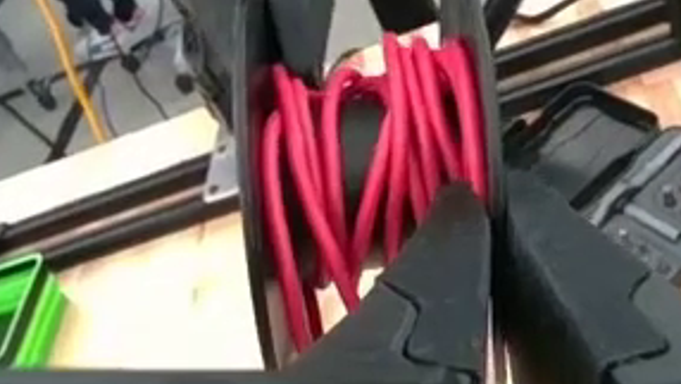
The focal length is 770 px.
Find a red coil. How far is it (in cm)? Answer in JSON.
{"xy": [429, 146], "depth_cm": 11.2}
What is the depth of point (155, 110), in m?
2.49
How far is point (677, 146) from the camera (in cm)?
54.5
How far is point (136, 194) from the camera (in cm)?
74.7
